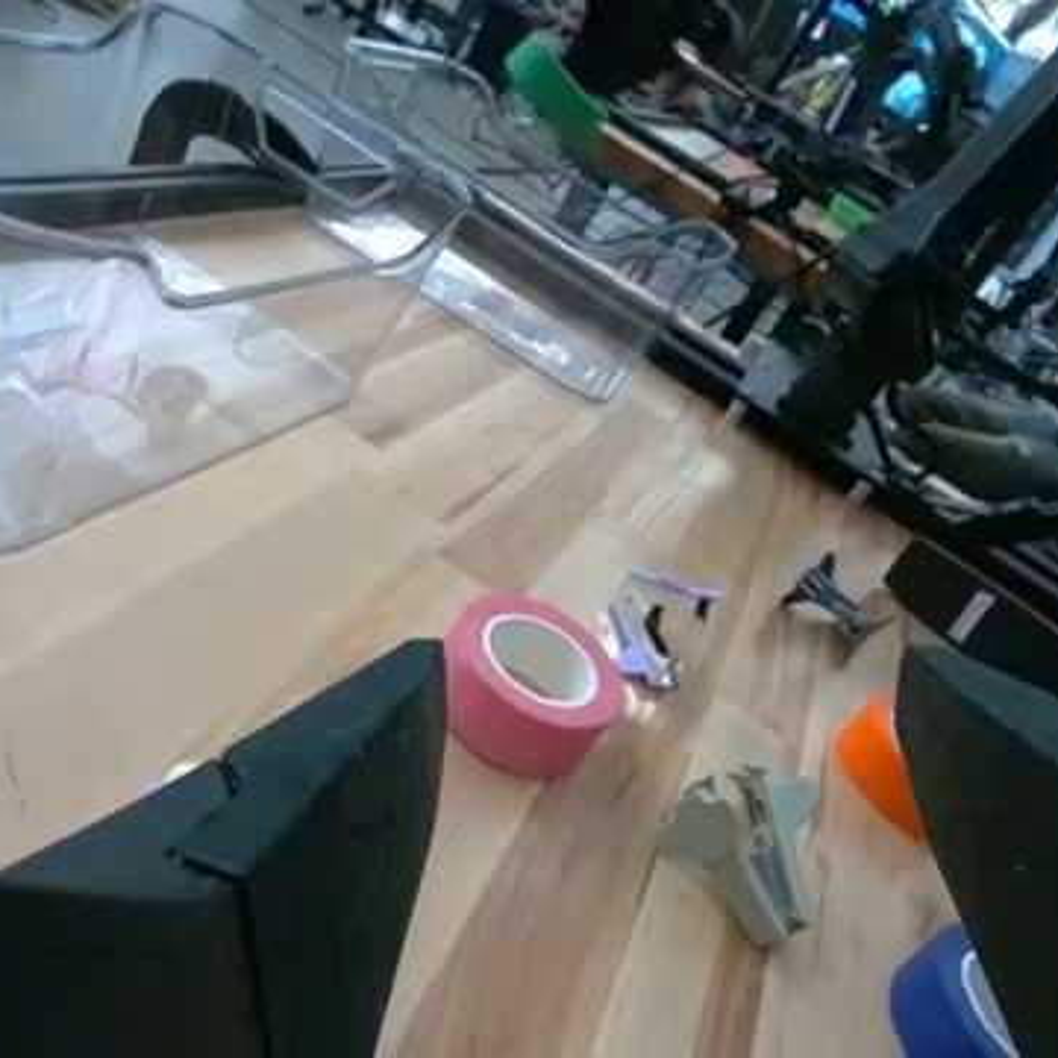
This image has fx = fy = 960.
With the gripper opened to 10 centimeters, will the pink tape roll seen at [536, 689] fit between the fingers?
Yes.

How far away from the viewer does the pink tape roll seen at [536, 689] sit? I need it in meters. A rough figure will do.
0.33 meters.

